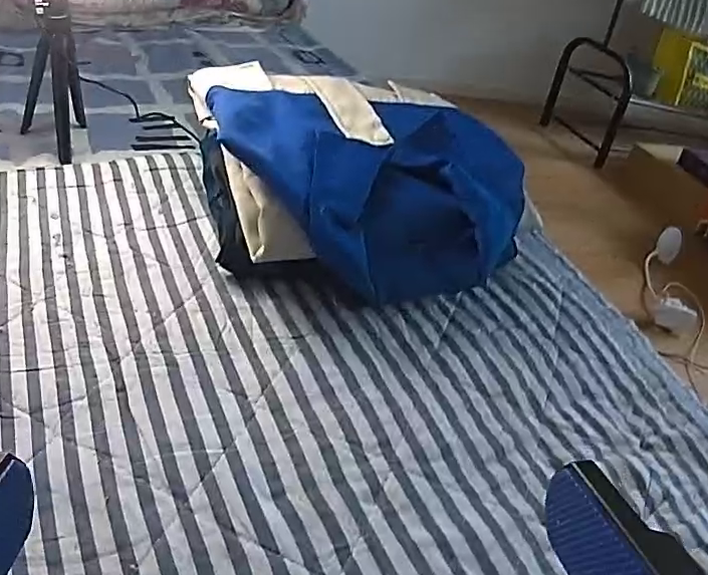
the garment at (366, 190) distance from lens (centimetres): 54
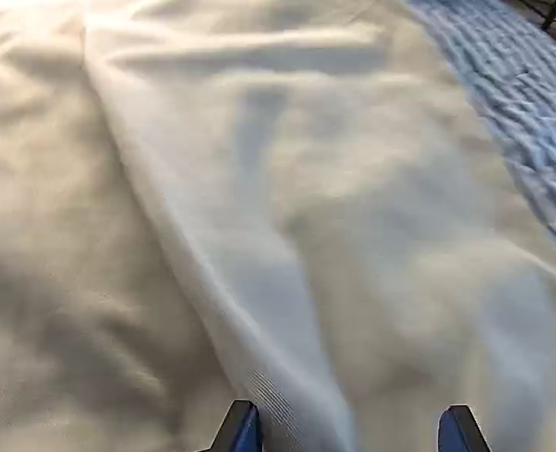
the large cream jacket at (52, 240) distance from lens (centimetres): 15
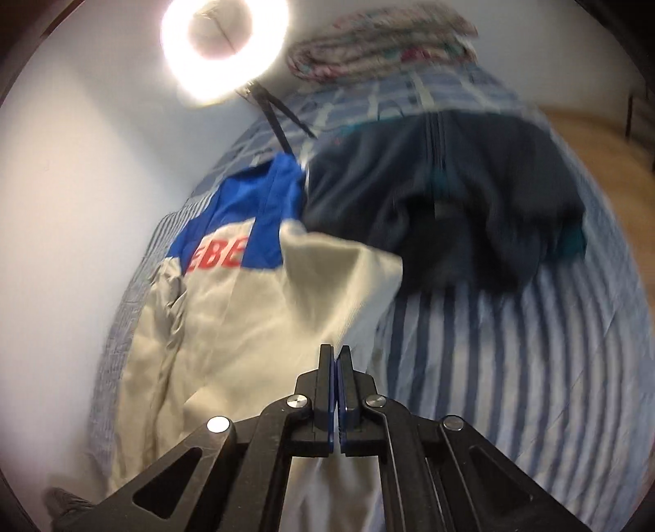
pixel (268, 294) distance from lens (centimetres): 27
